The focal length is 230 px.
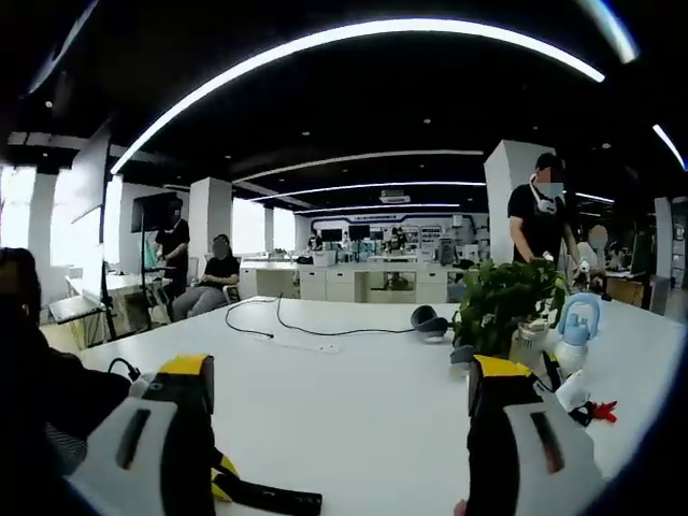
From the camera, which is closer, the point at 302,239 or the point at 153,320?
the point at 153,320

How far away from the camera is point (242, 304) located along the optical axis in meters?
1.163

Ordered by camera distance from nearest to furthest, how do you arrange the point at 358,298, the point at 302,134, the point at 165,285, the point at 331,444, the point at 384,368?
the point at 331,444
the point at 384,368
the point at 165,285
the point at 302,134
the point at 358,298

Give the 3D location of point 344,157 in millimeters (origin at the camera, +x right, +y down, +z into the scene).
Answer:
(32, -1354, 2812)

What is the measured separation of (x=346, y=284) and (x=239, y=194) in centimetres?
308.2

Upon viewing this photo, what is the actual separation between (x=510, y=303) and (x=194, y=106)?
8.993ft

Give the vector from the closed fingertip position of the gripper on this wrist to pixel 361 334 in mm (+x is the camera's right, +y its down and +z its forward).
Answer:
(60, 219, 665)

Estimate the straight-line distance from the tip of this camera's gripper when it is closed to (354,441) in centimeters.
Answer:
30.2

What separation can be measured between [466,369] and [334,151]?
2.772 meters

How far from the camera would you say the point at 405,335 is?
76.5cm

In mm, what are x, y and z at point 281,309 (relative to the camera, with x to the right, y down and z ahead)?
(-315, 257, 1126)

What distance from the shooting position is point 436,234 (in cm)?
427.8

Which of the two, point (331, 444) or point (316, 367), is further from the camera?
point (316, 367)

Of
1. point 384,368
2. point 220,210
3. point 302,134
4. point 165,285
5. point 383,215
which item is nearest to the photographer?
point 384,368

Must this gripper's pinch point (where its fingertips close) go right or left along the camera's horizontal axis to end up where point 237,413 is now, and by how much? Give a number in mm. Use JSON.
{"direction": "left", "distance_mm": 219}

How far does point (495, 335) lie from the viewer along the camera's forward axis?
453 millimetres

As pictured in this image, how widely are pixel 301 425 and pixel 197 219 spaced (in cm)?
392.8

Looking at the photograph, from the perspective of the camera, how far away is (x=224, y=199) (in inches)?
138.36

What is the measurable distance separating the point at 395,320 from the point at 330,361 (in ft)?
1.412

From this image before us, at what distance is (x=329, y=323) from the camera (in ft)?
3.049

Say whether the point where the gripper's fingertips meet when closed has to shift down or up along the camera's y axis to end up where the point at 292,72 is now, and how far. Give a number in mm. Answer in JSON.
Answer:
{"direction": "up", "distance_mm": 1559}

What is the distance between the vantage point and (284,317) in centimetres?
98.1

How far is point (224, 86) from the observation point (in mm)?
1370

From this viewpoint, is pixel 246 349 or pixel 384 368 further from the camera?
pixel 246 349

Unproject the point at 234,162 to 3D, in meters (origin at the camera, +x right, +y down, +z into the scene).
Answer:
(-1.562, -1.406, 2.837)

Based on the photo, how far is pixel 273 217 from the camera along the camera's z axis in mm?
4779

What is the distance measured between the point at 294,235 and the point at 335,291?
8.736 feet
